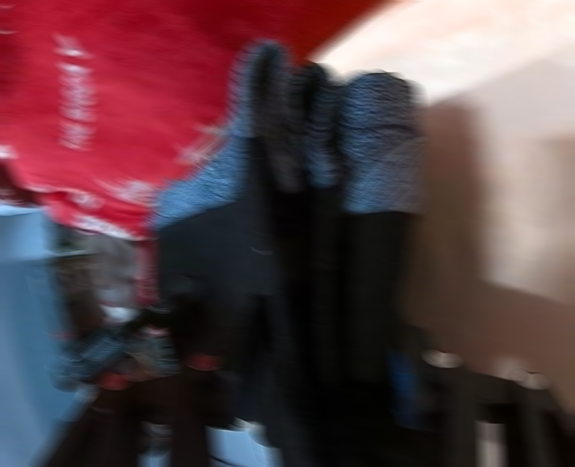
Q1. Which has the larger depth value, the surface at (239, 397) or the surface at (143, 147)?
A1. The surface at (143, 147).

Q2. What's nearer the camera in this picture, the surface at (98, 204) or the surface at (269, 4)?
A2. The surface at (269, 4).

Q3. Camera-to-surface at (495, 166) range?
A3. About 12.0 centimetres.

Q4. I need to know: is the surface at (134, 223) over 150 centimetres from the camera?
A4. No.

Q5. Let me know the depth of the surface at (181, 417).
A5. About 5.8 centimetres.

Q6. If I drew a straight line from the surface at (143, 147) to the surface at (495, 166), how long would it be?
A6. About 42.1 centimetres.

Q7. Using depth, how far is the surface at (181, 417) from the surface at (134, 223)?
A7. About 111.5 centimetres.

